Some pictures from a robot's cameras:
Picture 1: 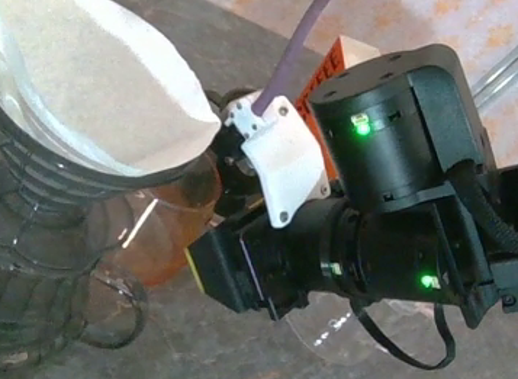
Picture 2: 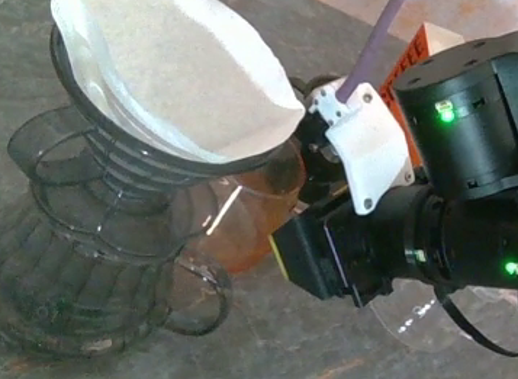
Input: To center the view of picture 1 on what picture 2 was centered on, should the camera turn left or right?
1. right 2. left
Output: 2. left
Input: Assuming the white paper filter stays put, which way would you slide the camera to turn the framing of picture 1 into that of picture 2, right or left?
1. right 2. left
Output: 2. left
